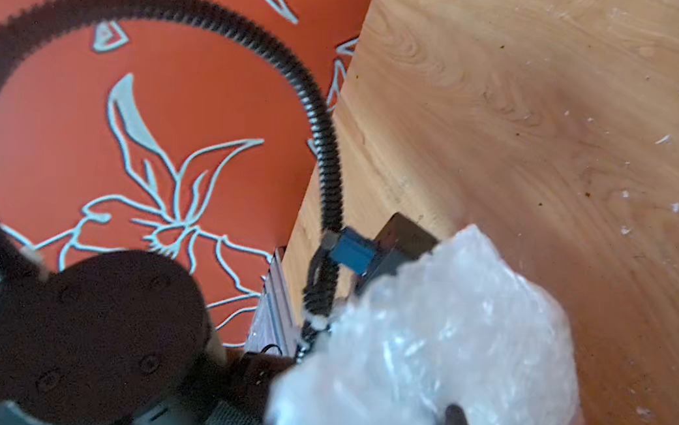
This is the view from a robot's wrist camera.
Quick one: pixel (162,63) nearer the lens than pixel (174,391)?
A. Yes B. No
B

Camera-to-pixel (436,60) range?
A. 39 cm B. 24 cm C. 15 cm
A

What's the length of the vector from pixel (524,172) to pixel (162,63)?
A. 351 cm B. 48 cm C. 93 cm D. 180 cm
B

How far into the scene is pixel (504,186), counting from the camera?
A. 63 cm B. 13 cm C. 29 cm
C

